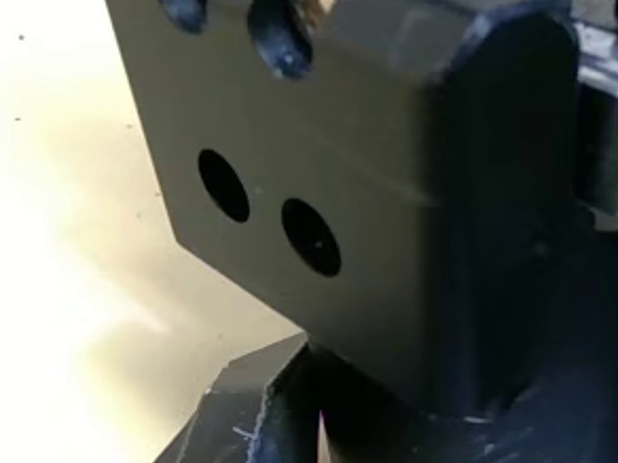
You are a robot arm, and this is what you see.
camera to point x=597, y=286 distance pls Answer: 6.2 cm
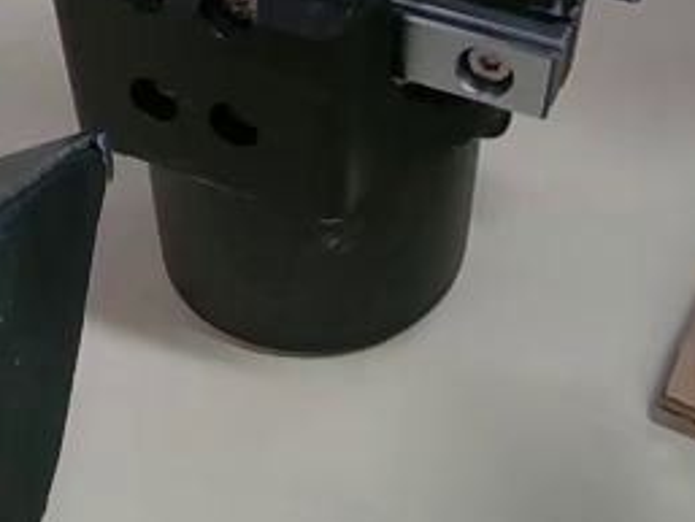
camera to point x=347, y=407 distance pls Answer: 15.1 cm
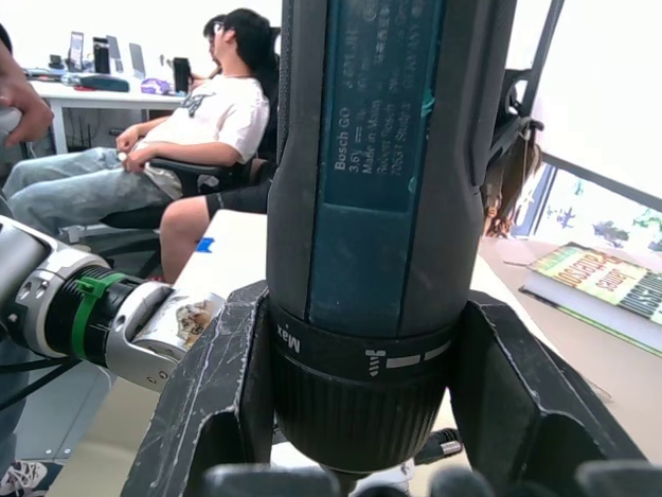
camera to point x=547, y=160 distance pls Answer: 117.0 cm
